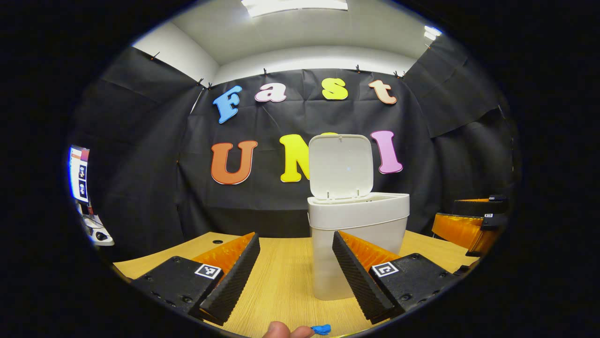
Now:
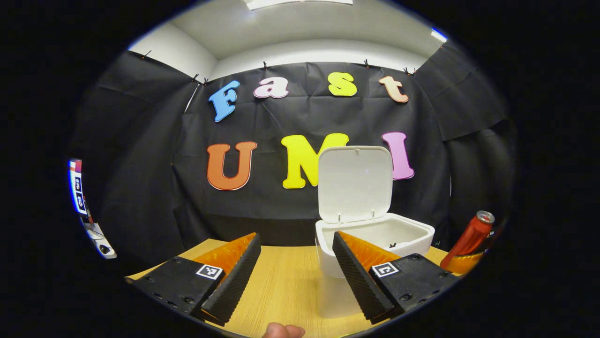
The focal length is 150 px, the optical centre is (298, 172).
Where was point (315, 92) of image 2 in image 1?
[310, 96]
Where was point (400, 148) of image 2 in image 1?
[388, 145]
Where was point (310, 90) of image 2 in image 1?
[305, 95]
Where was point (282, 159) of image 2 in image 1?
[281, 156]
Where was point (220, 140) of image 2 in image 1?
[223, 139]
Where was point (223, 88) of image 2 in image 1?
[227, 93]
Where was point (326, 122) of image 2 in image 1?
[320, 123]
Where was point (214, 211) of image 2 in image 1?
[217, 204]
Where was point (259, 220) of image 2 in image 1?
[258, 212]
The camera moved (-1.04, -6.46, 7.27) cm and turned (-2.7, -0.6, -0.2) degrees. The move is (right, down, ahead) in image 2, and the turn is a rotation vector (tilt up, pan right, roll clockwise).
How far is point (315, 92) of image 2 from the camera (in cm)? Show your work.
Same point in image 1: (310, 96)
Lens distortion: too large to triangulate
Depth ~ 75.1 cm
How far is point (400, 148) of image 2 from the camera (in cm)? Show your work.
Same point in image 1: (388, 145)
Lens distortion: too large to triangulate
Depth ~ 67.5 cm
